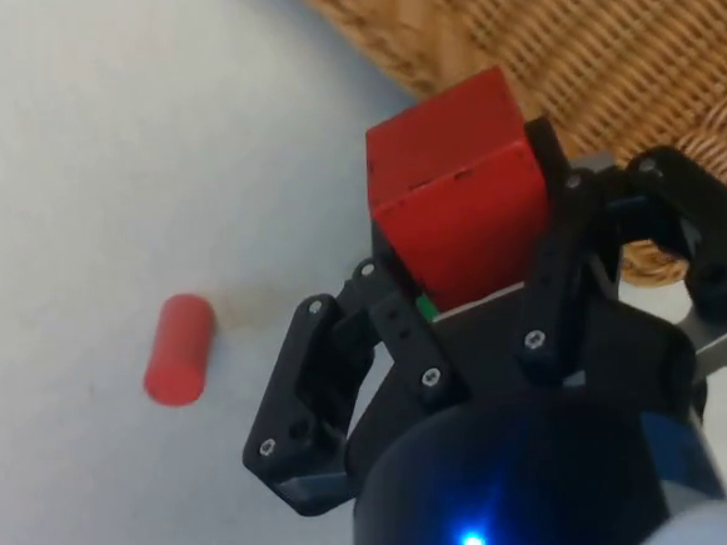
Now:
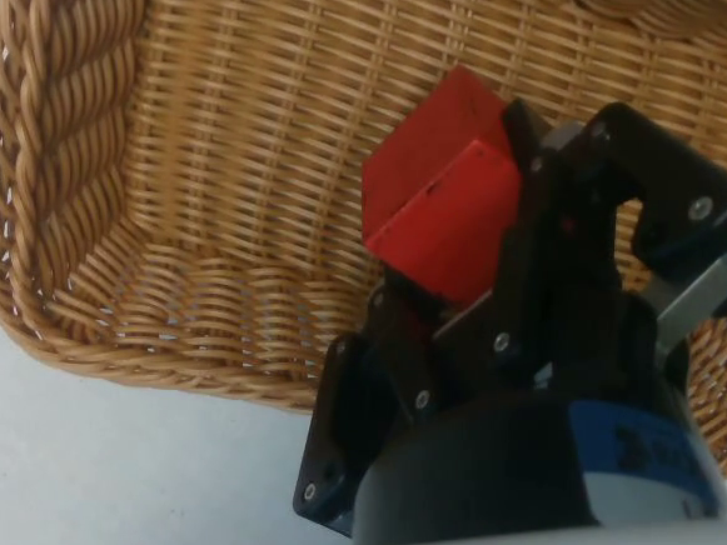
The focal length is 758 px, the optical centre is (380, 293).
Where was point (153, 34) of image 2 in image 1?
out of view
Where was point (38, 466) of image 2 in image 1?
[45, 61]
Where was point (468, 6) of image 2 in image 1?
out of view
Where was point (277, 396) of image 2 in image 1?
[357, 30]
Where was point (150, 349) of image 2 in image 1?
out of view
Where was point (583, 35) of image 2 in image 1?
out of view
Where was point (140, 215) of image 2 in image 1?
out of view
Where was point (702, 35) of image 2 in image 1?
out of view
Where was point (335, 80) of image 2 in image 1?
out of view
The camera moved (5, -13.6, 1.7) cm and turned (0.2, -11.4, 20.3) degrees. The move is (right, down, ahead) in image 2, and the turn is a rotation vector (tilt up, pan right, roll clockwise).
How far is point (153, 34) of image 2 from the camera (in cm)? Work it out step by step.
In image 1: out of view, so can't triangulate
Depth by eye ~ 26.0 cm
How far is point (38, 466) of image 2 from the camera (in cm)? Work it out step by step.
In image 1: (45, 61)
Lens distortion: small
Without the rotation = (45, 61) rotated by (-0.2, 11.4, -20.3) degrees = (157, 176)
Parallax in y = 176 - 466 = -290 px
Pixels from centre = 176 - 293 = -117 px
Depth = (focal length * move down - pixels from centre * move ahead) / parallax = (758 * (-13.6) - (-117) * 1.7) / (-290) = (-10308.8 - (-198.9)) / (-290) = -10109.9 / (-290) = 34.9 cm
